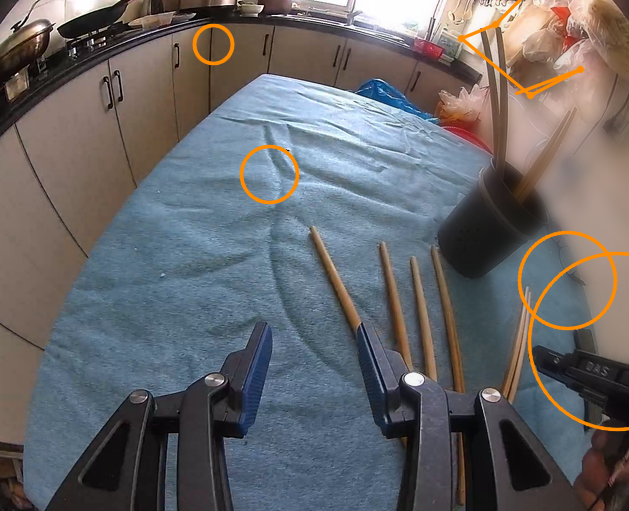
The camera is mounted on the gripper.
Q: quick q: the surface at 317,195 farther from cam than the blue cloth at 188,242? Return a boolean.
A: true
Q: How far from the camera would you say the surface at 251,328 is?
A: about 16.6 centimeters
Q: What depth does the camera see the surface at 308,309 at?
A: about 18.2 centimeters
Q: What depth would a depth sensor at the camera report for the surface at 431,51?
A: about 97.8 centimeters
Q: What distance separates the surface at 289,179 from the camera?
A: about 25.6 centimeters
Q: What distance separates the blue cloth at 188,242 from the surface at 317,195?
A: about 12.7 centimeters
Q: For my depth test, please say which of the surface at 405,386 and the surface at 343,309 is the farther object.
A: the surface at 343,309
